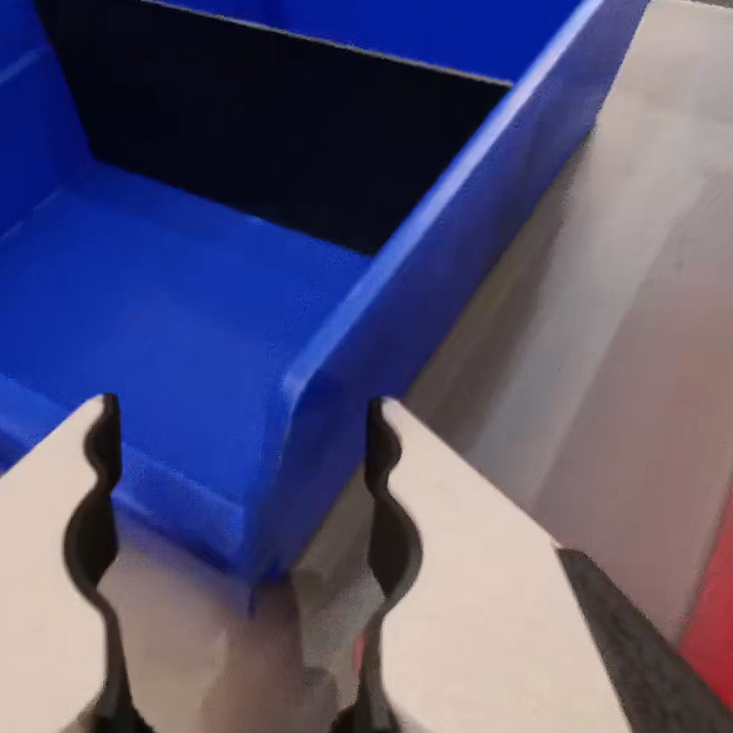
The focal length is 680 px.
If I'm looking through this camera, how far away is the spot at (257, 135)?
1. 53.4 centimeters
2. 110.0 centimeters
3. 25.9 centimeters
3. 25.9 centimeters
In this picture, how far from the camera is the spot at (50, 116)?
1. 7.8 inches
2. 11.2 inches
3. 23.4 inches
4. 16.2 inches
2. 11.2 inches
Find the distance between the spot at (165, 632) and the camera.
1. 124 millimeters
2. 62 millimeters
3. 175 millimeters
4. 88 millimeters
3. 175 millimeters
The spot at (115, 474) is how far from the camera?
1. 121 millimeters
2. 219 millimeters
1. 121 millimeters
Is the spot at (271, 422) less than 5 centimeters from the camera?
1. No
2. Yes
1. No
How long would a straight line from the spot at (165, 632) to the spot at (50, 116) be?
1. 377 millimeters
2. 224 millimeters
2. 224 millimeters
